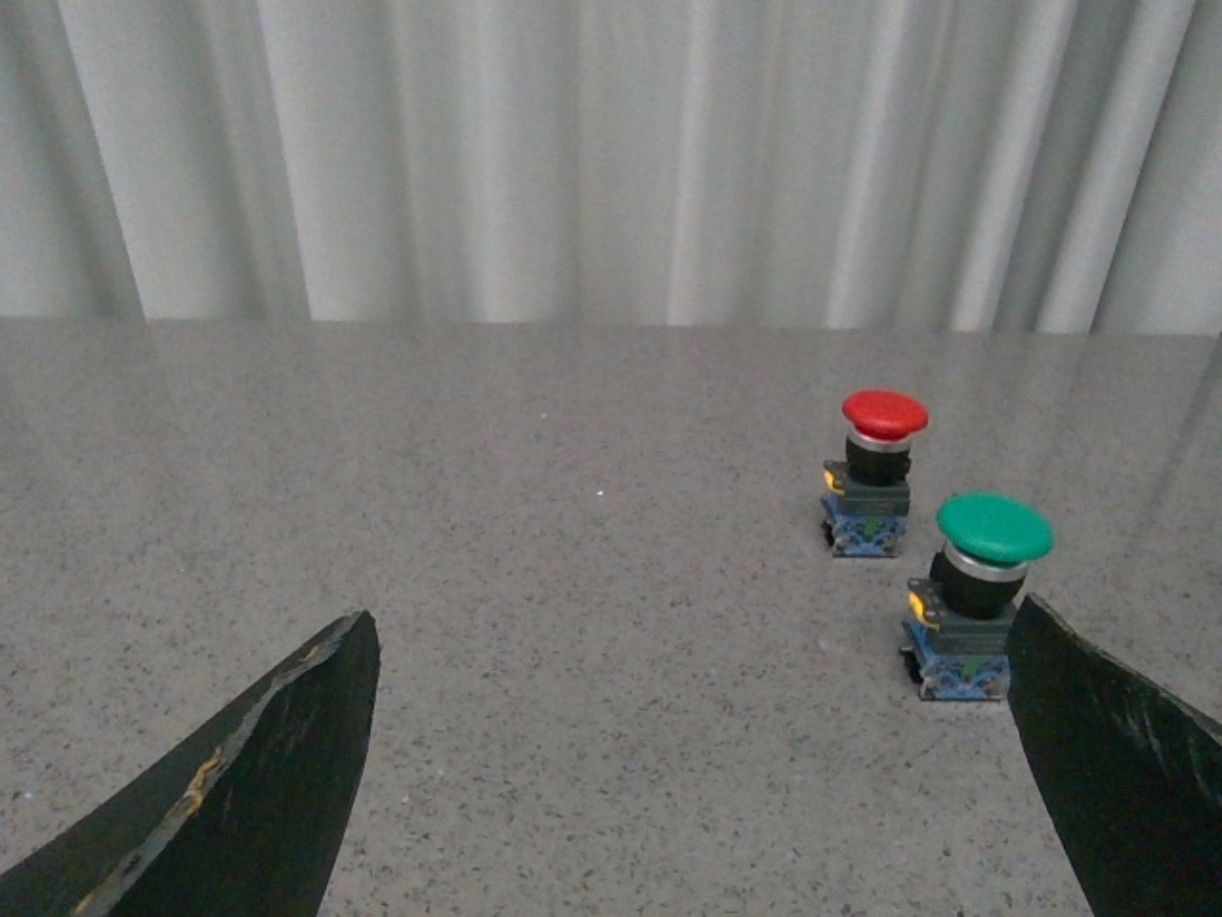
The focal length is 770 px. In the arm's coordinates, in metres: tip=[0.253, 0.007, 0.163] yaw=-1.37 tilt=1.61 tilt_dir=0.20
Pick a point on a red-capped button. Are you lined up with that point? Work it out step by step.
Red-capped button: at (884, 415)
Where the gripper would land, going straight down: below the picture
Gap right in the picture ~ 0.116 m
Gap up in the picture ~ 0.233 m
Picture right, in the arm's axes = (cos(yaw), sin(yaw)) = (cos(-1.37), sin(-1.37)) = (0.199, -0.980)
Picture up, in the arm's axes = (-sin(yaw), cos(yaw)) = (0.980, 0.199)
Move = gap right * picture right + gap up * picture up = 0.116 * (0.199, -0.980) + 0.233 * (0.980, 0.199) = (0.251, -0.067) m
Goal = tip + move = (0.253, 0.007) + (0.251, -0.067) = (0.504, -0.060) m
Distance to move = sqrt(0.251**2 + (-0.067)**2) = 0.260 m
Lined up (within 0.02 m)? 0.260 >= 0.02, so no
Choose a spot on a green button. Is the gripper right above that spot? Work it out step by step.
Green button: at (990, 526)
Where the gripper would land, going straight down: below the picture
Gap right in the picture ~ 0.124 m
Gap up in the picture ~ 0.144 m
Picture right, in the arm's axes = (cos(yaw), sin(yaw)) = (cos(-1.37), sin(-1.37)) = (0.199, -0.980)
Picture up, in the arm's axes = (-sin(yaw), cos(yaw)) = (0.980, 0.199)
Move = gap right * picture right + gap up * picture up = 0.124 * (0.199, -0.980) + 0.144 * (0.980, 0.199) = (0.166, -0.093) m
Goal = tip + move = (0.253, 0.007) + (0.166, -0.093) = (0.419, -0.086) m
Distance to move = sqrt(0.166**2 + (-0.093)**2) = 0.190 m
Lined up (within 0.02 m)? 0.190 >= 0.02, so no
